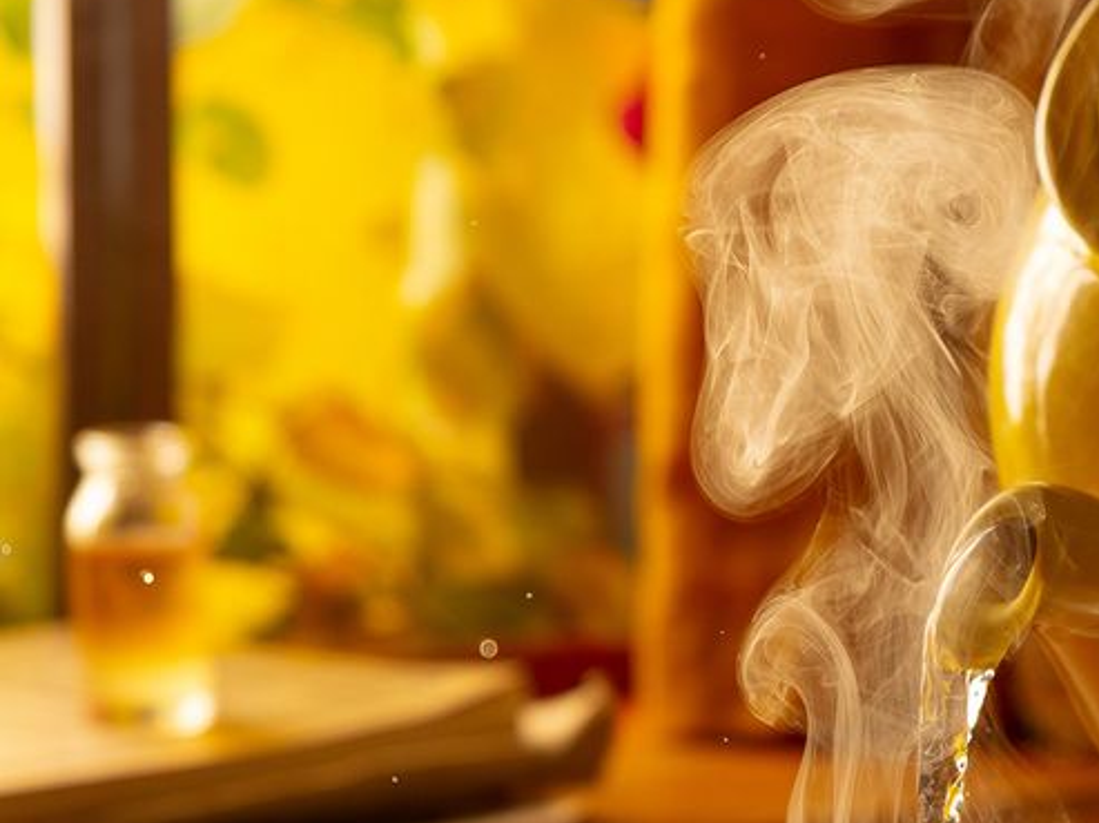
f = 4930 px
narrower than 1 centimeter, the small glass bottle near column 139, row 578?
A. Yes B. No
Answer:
B. No
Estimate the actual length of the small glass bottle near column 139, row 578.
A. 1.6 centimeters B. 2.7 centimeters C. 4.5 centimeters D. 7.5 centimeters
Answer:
D. 7.5 centimeters
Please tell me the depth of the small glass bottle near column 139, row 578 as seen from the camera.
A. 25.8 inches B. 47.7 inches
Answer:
B. 47.7 inches
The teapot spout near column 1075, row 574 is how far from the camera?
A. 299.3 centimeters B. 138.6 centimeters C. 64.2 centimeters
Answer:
C. 64.2 centimeters
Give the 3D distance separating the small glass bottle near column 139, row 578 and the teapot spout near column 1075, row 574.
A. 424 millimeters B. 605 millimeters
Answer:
B. 605 millimeters
